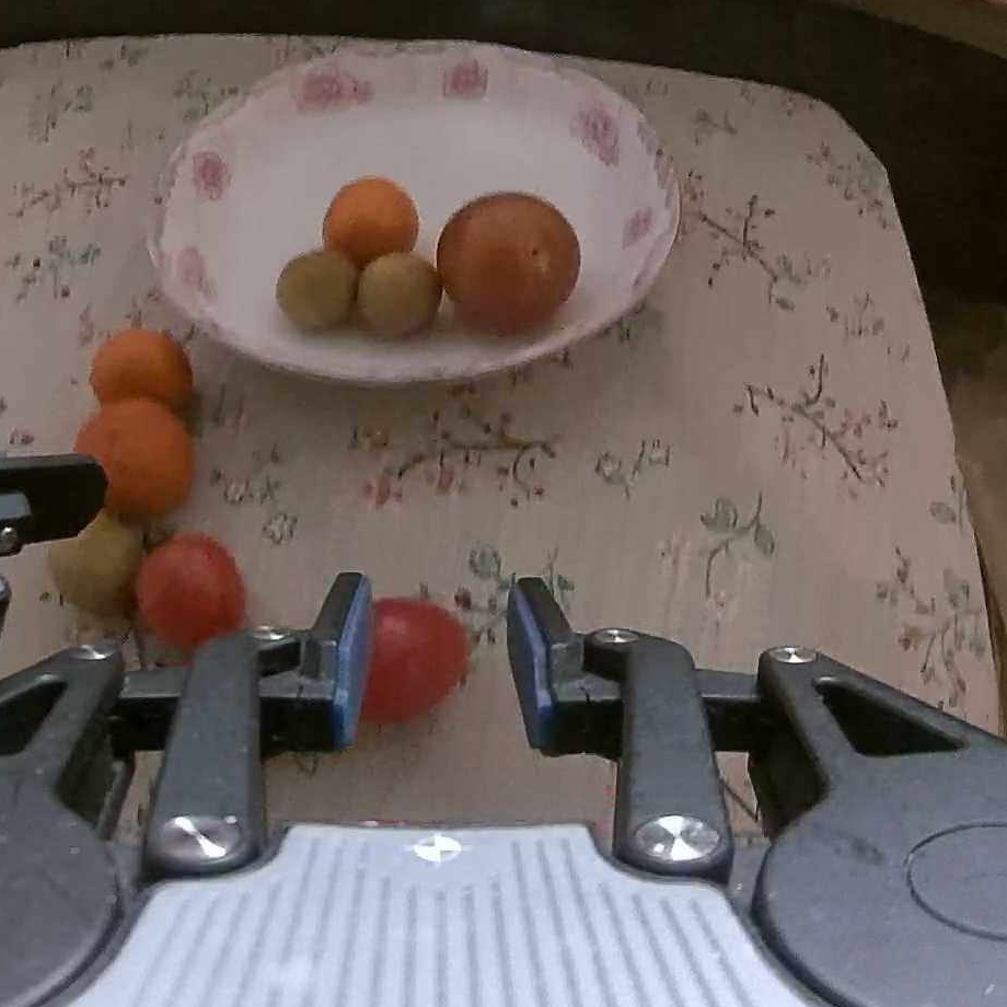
Does the oval tomato located at 413,667 have to move farther from or closer to the camera to get to the plate located at 455,123?
A. farther B. closer
A

is the small brown round fruit located at 401,286 too wide for a gripper opening of 1.3 centimetres?
A. Yes B. No
A

Compared to the small brown round fruit located at 401,286, is the oval tomato located at 413,667 down or up on screen?
A. down B. up
A

Picture-wise, does getting the plate located at 455,123 to the oval tomato located at 413,667 require moving it down or up?
A. up B. down
B

